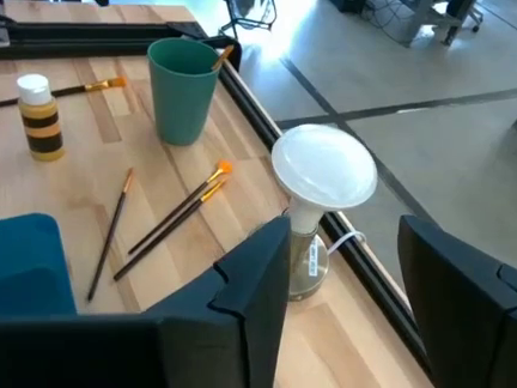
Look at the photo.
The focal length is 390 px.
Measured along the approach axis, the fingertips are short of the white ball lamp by 20.8 cm.
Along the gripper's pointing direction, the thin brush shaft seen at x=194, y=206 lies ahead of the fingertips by 32.2 cm.
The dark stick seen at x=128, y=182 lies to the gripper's left.
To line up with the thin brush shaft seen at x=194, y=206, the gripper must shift left.
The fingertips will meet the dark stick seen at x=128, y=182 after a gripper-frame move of 23.4 cm to the left, 12.1 cm down and 33.0 cm forward.
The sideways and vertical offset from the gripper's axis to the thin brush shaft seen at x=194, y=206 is 15.6 cm to the left and 14.9 cm down.
